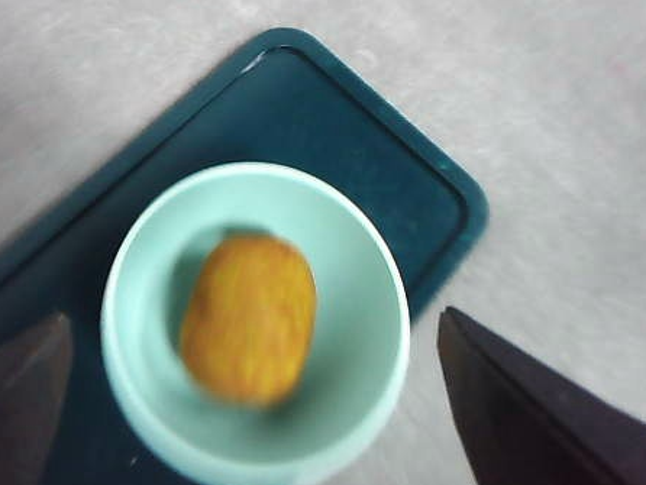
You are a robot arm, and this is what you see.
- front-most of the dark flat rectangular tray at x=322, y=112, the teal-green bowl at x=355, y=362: teal-green bowl
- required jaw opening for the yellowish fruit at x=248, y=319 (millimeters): 53
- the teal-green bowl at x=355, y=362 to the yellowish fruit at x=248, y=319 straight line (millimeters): 52
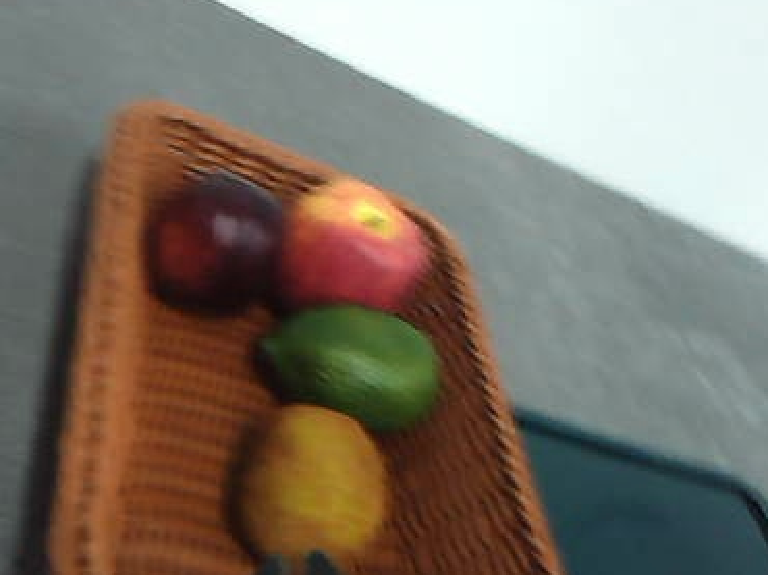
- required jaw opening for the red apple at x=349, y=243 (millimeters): 71
